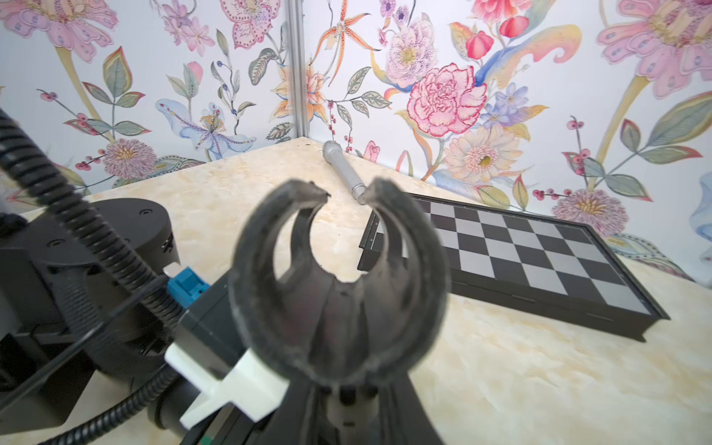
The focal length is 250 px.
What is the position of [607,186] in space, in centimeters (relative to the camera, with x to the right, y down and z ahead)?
(40.7, -3.9, 39.0)

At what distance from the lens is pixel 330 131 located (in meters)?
0.739

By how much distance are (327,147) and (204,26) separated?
352 millimetres

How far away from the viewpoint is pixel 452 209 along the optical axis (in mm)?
393

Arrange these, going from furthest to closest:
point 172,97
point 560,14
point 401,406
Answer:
point 172,97
point 560,14
point 401,406

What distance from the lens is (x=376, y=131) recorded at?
63.1cm

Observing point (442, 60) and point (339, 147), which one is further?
point (339, 147)

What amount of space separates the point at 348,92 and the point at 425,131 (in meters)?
0.232

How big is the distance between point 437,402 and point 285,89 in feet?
2.462

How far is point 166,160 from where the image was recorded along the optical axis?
571 millimetres

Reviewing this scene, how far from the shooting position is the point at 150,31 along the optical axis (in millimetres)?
478

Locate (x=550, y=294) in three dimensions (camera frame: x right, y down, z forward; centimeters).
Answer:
(22.3, 8.4, 27.4)

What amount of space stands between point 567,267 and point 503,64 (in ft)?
1.036

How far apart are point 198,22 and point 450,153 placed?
0.593m

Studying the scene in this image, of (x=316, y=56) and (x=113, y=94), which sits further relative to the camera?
(x=316, y=56)

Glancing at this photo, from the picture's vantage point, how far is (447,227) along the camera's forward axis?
355 mm

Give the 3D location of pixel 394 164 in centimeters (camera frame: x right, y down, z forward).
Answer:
(11.8, -11.6, 63.0)

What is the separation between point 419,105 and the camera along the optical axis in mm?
535

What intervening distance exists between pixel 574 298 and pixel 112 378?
0.395 m

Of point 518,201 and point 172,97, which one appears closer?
point 518,201

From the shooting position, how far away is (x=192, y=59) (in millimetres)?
542

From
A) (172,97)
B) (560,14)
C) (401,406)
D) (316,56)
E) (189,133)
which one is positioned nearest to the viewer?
(401,406)

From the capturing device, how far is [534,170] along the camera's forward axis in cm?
44.2
